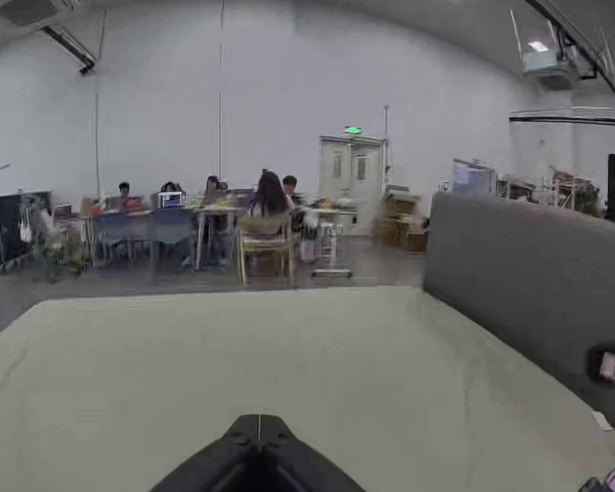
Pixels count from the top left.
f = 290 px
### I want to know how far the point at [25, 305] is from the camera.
201.7 centimetres

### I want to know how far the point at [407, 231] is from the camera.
539.6 centimetres

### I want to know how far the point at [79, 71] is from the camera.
432.7 centimetres

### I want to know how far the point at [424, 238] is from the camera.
544.0 centimetres

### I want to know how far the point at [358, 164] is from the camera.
659.4 centimetres

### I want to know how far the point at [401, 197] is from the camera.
618.4 centimetres

